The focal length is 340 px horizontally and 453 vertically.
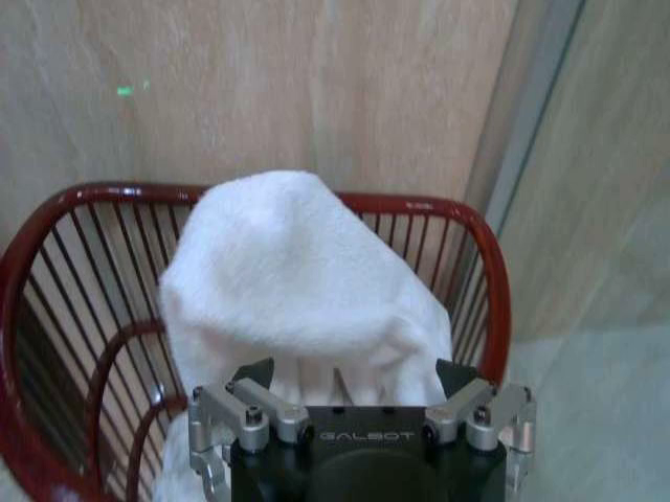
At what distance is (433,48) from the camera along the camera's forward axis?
0.881 ft

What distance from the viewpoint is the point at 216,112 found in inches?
10.71

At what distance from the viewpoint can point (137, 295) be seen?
0.357 meters

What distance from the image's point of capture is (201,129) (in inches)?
10.93

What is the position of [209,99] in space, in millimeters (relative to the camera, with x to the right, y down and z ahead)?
(-103, -93, 267)

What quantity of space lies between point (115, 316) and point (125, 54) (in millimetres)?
215

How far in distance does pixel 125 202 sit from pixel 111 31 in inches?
4.20

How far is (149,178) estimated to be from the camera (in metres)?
0.293

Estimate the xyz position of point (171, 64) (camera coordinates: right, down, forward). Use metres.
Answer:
(-0.126, -0.108, 0.251)

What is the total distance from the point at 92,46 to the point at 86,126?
0.050 metres

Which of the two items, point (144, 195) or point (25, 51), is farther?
point (144, 195)

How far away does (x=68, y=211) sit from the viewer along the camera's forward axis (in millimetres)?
292

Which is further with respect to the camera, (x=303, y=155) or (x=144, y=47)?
(x=303, y=155)

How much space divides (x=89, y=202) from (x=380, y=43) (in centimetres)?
26.5

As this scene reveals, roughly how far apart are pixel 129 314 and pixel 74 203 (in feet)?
0.366

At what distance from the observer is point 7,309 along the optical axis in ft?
0.776

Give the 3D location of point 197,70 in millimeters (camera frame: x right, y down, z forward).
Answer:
(-108, -106, 255)

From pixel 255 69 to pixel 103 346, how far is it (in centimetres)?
28.7

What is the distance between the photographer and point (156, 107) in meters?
0.265

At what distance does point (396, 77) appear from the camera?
277mm
